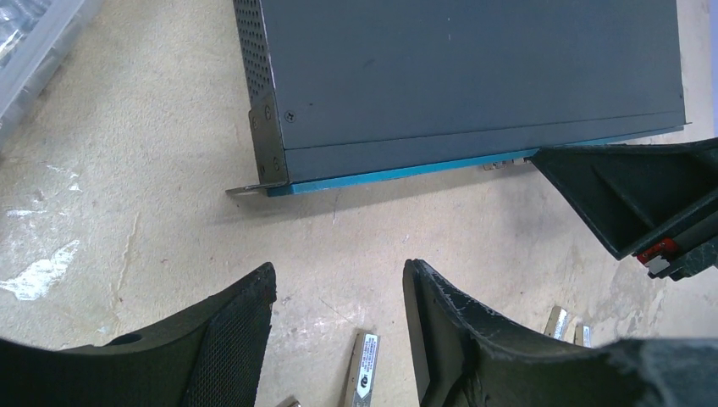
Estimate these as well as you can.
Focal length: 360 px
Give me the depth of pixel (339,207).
22.4 cm.
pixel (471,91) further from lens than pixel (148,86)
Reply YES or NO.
YES.
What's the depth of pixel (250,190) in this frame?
19.2 cm.
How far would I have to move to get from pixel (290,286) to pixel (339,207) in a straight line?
5.5 cm.
